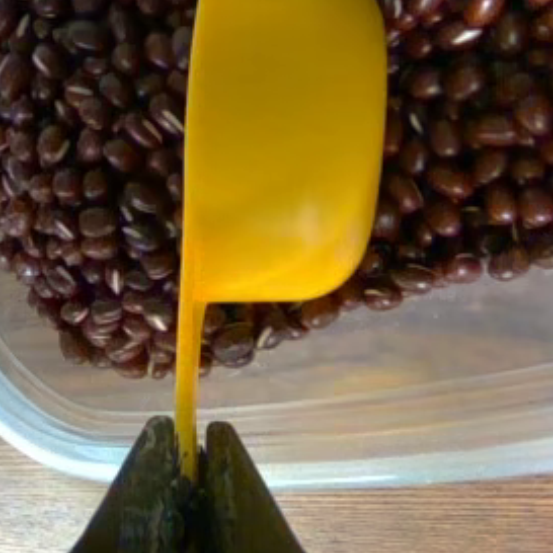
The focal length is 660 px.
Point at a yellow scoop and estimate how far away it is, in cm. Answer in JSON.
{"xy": [288, 41], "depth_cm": 10.2}
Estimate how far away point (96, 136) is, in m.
0.13
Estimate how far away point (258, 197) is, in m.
0.10
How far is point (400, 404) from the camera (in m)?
0.17
